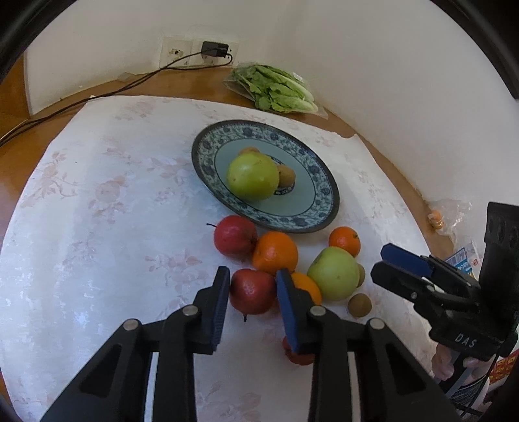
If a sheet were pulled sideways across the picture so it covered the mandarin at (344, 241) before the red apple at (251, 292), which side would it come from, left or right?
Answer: right
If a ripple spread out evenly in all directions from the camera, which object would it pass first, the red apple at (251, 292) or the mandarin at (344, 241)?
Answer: the red apple
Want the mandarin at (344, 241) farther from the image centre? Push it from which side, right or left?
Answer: left
